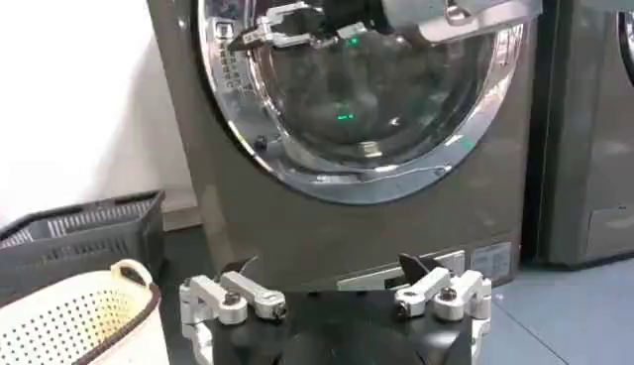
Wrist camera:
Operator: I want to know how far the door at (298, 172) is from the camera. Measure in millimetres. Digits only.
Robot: 528
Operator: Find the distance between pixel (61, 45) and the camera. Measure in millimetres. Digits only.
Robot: 1088
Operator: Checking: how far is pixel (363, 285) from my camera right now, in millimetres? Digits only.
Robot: 653
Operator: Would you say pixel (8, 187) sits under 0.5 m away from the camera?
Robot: no
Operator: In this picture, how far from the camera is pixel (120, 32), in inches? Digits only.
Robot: 44.6
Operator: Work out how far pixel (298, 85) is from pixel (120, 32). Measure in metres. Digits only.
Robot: 0.973
